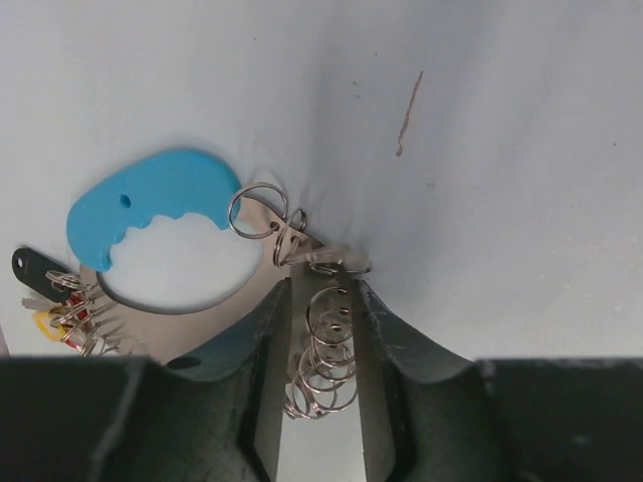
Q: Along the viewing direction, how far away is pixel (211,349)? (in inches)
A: 3.3 inches
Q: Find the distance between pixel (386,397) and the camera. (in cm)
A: 6.5 centimeters
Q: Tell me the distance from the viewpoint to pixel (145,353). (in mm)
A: 212 millimeters
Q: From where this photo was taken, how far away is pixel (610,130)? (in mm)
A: 97 millimeters
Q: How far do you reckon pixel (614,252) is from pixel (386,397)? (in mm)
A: 86 millimeters
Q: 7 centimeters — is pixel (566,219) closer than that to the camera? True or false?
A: false
